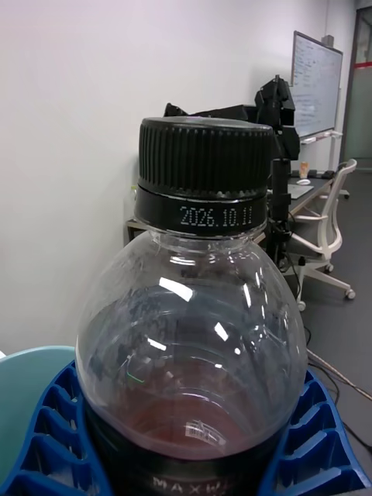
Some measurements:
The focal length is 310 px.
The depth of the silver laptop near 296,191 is 83 inches.
